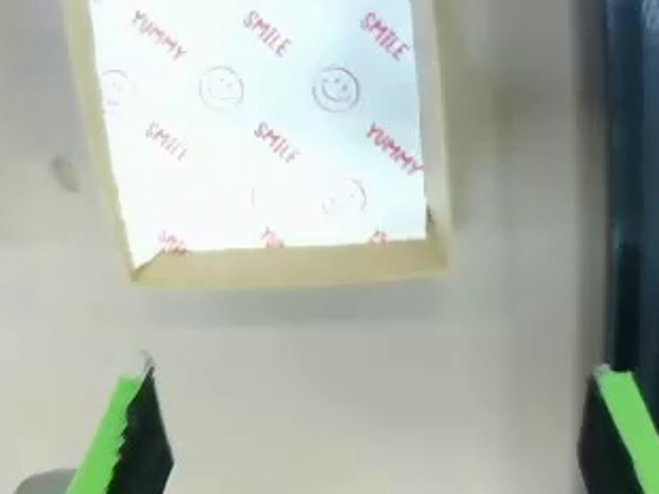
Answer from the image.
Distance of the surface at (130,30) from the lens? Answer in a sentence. I'd estimate 11.4 in.
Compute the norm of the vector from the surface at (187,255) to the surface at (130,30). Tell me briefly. About 3.8 in apart.
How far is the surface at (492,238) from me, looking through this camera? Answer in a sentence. I'd say 11.9 in.
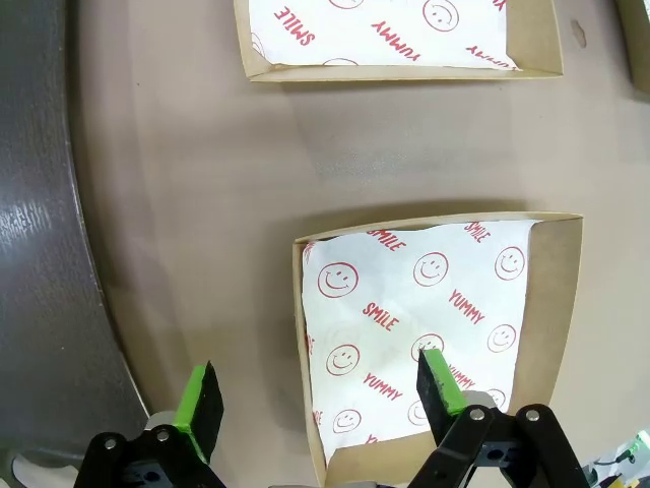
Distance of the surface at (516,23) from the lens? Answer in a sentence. I'd estimate 5.3 in.
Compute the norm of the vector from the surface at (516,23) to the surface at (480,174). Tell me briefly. About 3.1 in apart.
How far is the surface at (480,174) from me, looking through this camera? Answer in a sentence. I'd say 6.3 in.
